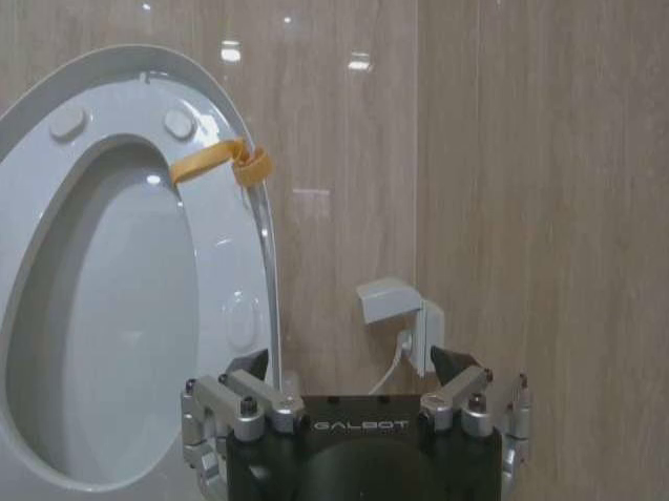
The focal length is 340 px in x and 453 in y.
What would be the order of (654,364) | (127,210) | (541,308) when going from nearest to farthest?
(654,364) < (541,308) < (127,210)

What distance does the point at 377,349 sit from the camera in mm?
712

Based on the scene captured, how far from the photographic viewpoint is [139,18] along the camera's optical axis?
26.98 inches

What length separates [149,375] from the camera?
42.2 centimetres

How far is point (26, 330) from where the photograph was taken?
0.375 metres

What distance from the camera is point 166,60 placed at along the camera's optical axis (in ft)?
1.504

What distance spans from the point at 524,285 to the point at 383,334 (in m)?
0.344

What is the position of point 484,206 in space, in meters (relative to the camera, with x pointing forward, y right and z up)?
(0.498, 0.222, 0.049)

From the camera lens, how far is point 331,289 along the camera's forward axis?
2.345 feet

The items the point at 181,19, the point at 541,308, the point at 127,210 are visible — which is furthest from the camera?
the point at 181,19

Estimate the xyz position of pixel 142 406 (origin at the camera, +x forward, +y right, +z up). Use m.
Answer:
(0.415, -0.236, -0.144)

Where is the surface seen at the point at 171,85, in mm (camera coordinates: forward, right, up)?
(446, -213, 162)

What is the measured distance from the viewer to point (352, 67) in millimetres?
705

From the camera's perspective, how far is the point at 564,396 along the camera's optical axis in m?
0.351

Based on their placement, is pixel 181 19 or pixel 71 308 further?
pixel 181 19

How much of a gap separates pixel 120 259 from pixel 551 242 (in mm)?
517

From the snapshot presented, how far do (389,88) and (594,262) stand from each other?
1.623ft

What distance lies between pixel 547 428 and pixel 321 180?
49.7 centimetres

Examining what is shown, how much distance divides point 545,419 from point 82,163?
1.939 feet

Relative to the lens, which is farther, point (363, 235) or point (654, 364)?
point (363, 235)

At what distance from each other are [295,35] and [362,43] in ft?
0.457

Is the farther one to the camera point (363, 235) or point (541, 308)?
point (363, 235)

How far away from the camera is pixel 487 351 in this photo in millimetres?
492
